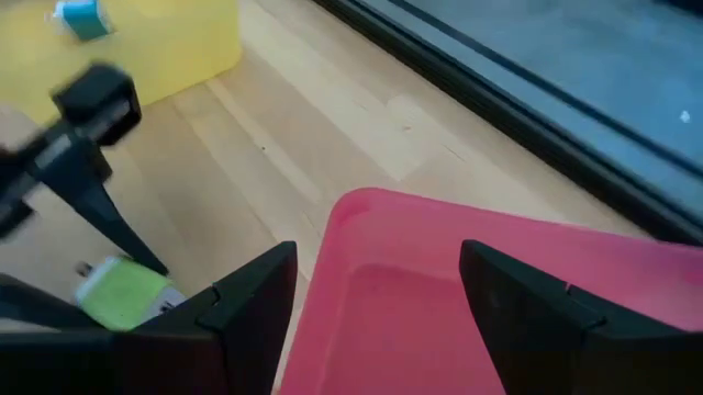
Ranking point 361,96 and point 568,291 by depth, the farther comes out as point 361,96.
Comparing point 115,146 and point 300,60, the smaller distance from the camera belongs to point 115,146.
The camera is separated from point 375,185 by 26 cm.
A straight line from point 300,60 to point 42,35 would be 26 cm long.
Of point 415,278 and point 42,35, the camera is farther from point 42,35.
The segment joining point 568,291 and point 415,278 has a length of 15 cm.
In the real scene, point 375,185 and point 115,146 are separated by 20 cm, point to point.
